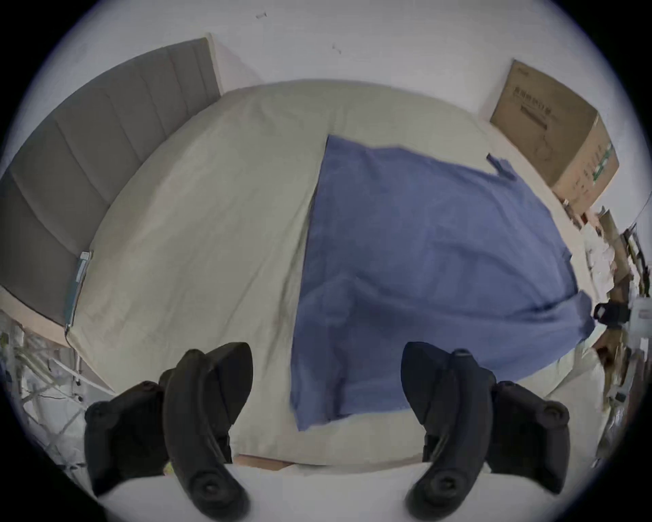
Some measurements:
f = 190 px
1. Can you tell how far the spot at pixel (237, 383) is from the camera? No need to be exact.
7 centimetres
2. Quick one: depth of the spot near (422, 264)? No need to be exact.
19 centimetres
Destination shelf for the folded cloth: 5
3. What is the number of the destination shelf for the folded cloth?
5
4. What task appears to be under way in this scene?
Handling or folding a cloth
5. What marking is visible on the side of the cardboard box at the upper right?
Printed lettering
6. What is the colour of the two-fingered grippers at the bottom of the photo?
Black
